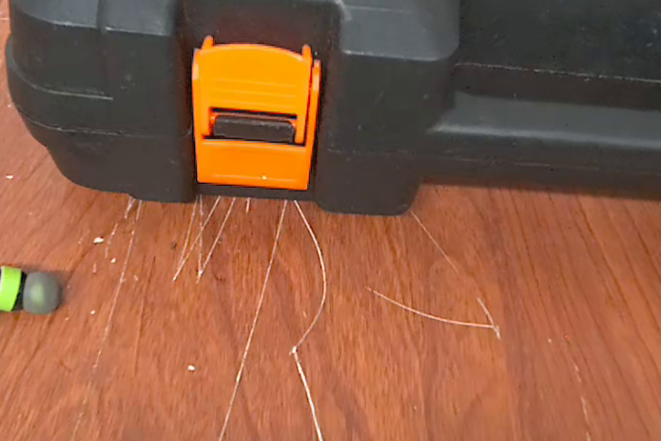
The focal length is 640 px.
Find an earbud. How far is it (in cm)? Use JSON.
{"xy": [4, 287], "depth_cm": 18.1}
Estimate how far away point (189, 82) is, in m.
0.174
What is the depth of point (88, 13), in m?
0.159
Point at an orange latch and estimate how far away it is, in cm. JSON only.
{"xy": [251, 84], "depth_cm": 17.3}
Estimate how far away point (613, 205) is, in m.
0.238
